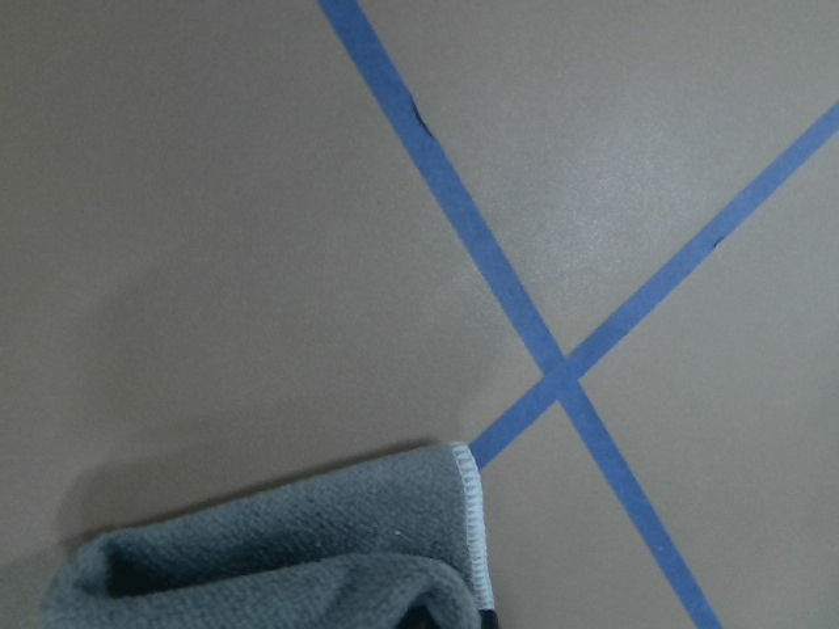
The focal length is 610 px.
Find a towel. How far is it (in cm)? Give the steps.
Position in the image: (374, 544)
Edges: (102, 535), (484, 535)
Size in pixels = 484 − 102 = 382 px
Actual size ≈ 10.6 cm
Distance = focal length × actual size ÷ size in pixels = 610 × 10.6 ÷ 382 = 16.9 cm
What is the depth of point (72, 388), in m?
0.152
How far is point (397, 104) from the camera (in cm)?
17.7
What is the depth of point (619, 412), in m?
0.220
